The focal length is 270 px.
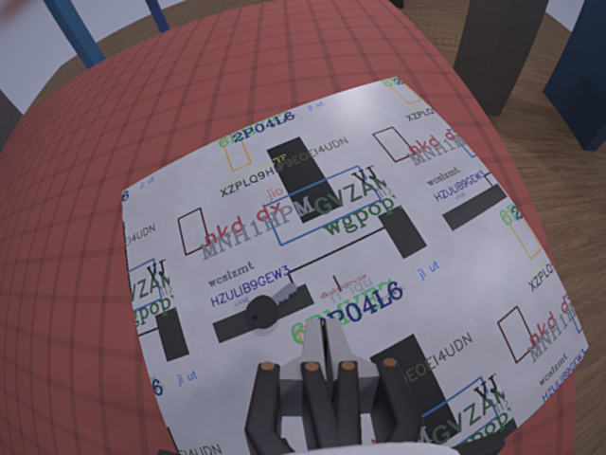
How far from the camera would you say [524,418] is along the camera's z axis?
123mm

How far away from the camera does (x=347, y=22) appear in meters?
0.375

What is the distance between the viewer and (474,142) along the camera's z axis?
0.774ft

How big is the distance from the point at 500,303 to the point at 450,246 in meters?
0.064

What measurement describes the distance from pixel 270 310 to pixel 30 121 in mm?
932

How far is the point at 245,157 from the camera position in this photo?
25.5 cm

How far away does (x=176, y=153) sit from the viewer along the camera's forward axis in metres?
0.275

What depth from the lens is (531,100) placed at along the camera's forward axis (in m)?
1.184

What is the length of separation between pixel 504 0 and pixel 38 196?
1541mm

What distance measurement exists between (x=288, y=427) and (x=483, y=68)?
1.447 meters

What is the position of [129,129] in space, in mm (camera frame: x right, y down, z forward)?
(-250, -141, 316)

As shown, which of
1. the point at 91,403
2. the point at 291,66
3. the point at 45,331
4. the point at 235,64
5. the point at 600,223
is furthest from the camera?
the point at 600,223

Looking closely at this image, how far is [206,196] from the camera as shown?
24.1 centimetres

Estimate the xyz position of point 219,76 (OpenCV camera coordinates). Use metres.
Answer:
(-0.120, -0.217, 0.334)

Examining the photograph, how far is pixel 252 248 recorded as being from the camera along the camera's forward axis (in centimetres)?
21.4

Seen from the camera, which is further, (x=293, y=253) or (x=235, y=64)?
(x=235, y=64)

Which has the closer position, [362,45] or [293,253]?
[293,253]
